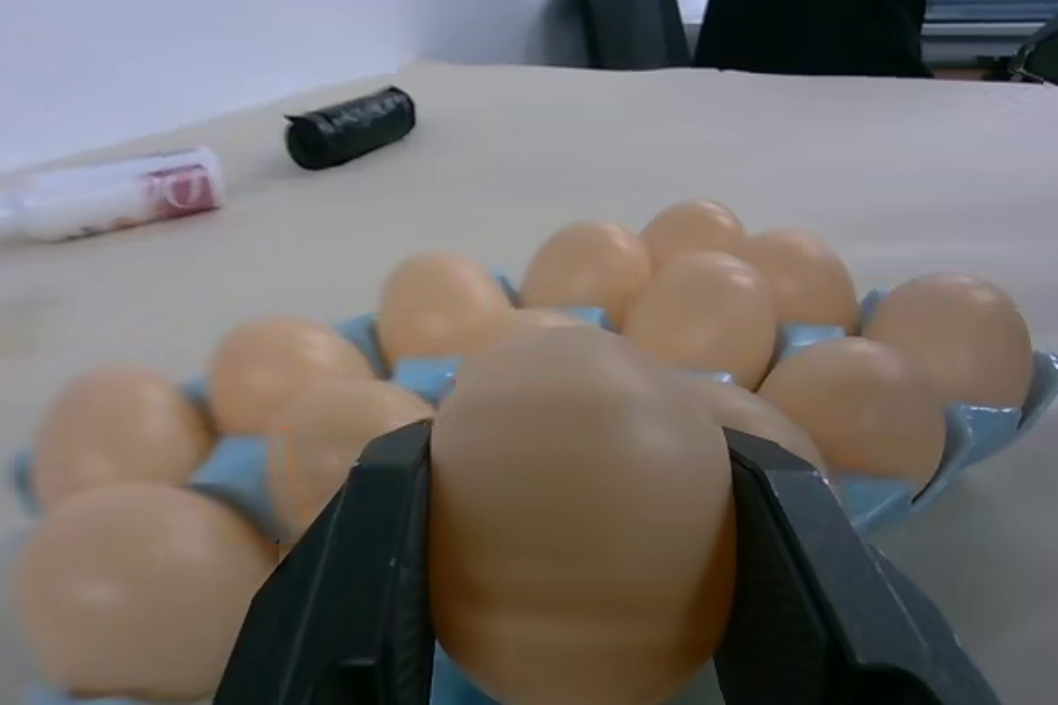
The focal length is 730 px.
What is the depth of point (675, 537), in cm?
7.4
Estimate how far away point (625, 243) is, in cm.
20.9
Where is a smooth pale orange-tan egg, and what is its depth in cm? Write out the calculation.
Location: (581, 514)
Endpoints: (430, 523), (733, 523)
Size in the image = 733 - 430 = 303 px
True size ≈ 3.3 cm
Depth = focal length · true size / size in the image = 730 · 3.3 / 303 = 8.0 cm
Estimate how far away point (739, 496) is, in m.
0.079
